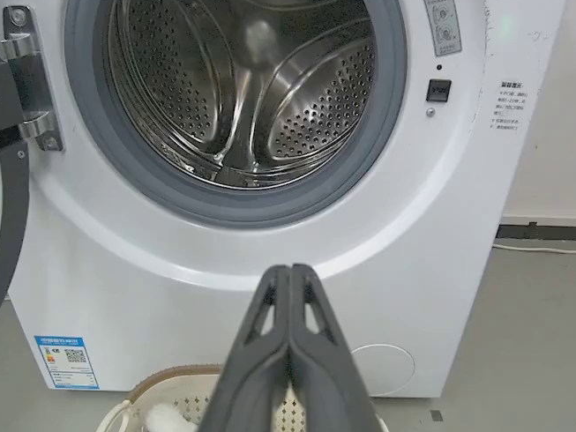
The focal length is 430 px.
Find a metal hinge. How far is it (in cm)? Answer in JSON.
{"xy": [17, 48], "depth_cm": 39.9}
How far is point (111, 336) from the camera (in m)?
0.595
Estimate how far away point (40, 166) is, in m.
0.476
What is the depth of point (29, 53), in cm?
41.1
